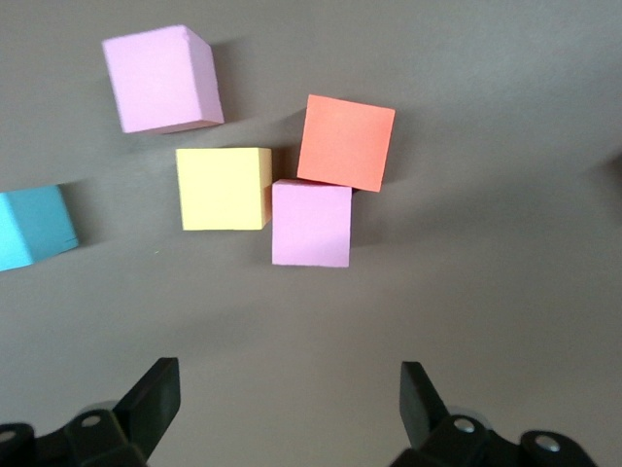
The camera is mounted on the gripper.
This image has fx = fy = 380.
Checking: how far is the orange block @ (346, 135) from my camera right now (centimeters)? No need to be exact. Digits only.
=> 27
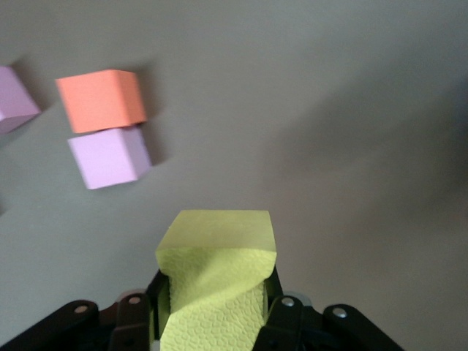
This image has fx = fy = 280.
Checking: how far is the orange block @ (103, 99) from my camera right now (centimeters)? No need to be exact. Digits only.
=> 30
